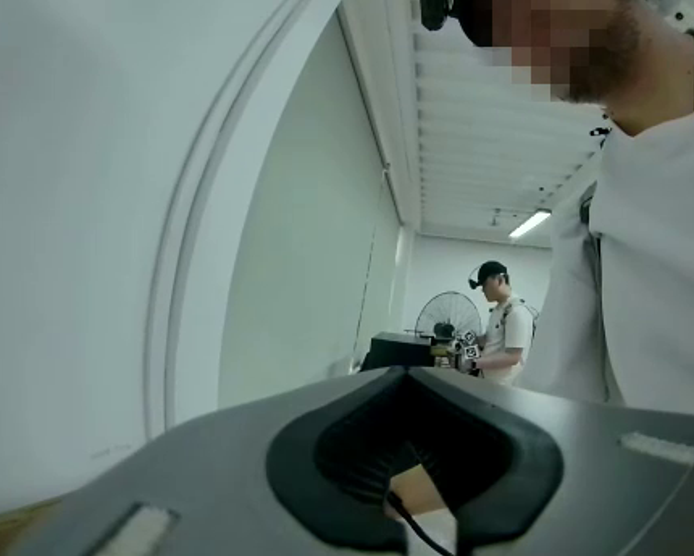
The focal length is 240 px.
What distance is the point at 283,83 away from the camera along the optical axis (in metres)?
0.41

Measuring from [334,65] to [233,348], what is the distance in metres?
1.34

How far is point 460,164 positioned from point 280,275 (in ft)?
8.24

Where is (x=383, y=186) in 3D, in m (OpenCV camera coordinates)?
(0.371, -0.982, 2.478)

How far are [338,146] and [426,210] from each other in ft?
10.06

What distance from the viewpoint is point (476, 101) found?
59.01 inches

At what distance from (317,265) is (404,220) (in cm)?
301.9

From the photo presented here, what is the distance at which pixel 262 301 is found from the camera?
2.877 ft

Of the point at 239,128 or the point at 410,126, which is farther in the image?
the point at 410,126

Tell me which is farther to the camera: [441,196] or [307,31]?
[441,196]

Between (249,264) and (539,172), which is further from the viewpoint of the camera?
(539,172)

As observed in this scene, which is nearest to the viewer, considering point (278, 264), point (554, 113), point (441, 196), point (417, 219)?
point (278, 264)

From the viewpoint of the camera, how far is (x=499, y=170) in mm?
2311

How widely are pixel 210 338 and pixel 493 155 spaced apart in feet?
9.31

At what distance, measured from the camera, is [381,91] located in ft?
4.67

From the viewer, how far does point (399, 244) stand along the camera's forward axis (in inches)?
153.36

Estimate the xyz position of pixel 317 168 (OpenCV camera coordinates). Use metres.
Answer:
(-0.155, -0.514, 1.103)

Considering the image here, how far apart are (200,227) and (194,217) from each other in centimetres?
1.8

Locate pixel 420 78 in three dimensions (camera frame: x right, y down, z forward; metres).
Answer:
(0.511, -1.554, 1.467)

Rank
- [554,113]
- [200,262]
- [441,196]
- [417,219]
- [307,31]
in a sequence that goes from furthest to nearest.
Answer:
[417,219] > [441,196] > [554,113] > [307,31] > [200,262]

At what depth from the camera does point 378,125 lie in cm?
170.4

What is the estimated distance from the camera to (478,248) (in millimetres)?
4092

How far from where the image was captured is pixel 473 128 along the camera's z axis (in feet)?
5.98
